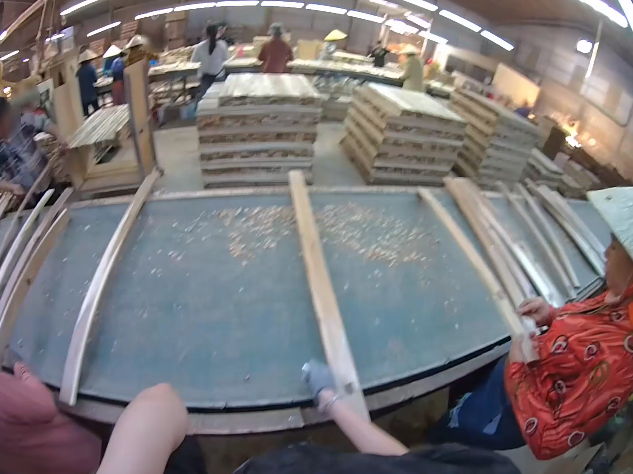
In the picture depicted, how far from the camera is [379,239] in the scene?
3.215 feet

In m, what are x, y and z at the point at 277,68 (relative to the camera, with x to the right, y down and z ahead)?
(-0.512, -2.142, 2.918)

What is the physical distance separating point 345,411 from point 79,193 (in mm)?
2320

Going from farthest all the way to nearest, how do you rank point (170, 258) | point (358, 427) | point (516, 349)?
point (170, 258) > point (516, 349) > point (358, 427)

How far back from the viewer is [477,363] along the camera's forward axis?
0.68m

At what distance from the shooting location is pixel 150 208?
0.92 m

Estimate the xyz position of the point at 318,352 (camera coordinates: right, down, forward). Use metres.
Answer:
(0.004, 0.290, 0.628)

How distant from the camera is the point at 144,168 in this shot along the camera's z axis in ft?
5.90

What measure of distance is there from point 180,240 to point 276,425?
2.175 ft

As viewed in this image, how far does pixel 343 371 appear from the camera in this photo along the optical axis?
57.2 centimetres

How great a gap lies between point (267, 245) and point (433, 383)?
0.67 m

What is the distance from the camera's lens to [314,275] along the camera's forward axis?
0.77m

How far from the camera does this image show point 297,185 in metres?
1.06

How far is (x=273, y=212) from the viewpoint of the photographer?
3.320 ft

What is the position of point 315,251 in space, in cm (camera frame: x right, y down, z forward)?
(-0.3, 4.5, 82.8)

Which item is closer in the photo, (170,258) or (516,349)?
(516,349)

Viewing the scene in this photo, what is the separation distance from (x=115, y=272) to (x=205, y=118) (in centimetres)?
148.6

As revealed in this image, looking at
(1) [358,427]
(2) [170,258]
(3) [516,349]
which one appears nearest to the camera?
(1) [358,427]

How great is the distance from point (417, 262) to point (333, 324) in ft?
1.41

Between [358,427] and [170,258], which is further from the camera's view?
[170,258]

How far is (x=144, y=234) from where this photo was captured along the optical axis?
32.71 inches

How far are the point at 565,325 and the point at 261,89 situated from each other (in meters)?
2.24
